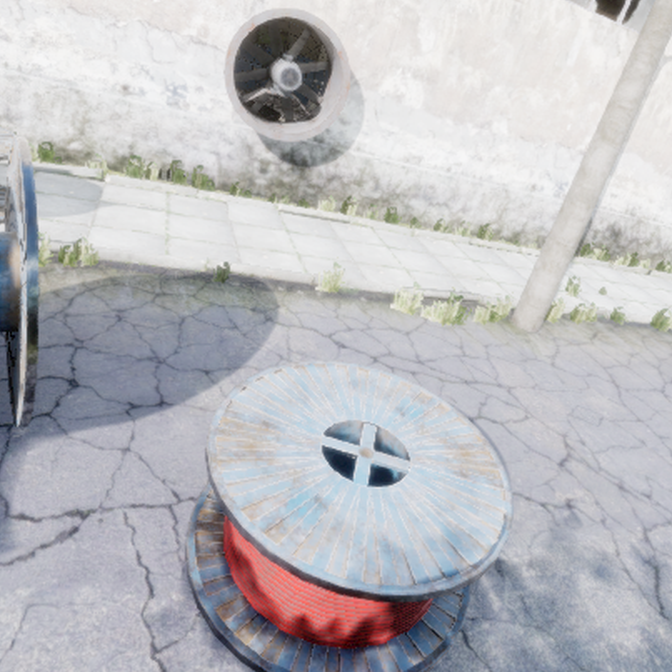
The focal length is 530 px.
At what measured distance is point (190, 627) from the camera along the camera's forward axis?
3442 millimetres

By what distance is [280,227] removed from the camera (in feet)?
31.5

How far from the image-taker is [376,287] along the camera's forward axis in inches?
324

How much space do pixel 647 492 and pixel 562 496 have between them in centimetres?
116

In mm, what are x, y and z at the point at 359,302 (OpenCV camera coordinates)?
(369, -521, 7792)

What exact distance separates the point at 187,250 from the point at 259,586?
542 centimetres

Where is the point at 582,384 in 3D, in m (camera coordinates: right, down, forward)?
(3.50, 0.66, 7.34)

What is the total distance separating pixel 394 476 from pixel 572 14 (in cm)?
1098

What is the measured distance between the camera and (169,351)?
18.7 ft

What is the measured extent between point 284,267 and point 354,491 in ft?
17.2

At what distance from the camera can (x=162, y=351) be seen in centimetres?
567

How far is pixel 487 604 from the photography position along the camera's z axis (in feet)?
13.2

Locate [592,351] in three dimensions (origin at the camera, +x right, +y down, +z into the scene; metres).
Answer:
(4.23, 0.22, 8.45)

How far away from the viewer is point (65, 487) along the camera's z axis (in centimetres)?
406

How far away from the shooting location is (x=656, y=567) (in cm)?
469

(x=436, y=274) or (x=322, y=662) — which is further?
(x=436, y=274)

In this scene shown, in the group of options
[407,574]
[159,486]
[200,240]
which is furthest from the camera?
[200,240]

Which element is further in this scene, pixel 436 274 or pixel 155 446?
pixel 436 274

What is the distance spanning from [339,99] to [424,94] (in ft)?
6.86

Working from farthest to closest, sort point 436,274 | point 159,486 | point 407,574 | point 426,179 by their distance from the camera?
point 426,179 → point 436,274 → point 159,486 → point 407,574

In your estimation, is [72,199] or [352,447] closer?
[352,447]

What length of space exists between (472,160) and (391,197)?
2.08 meters

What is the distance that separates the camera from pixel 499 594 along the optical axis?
4105 mm
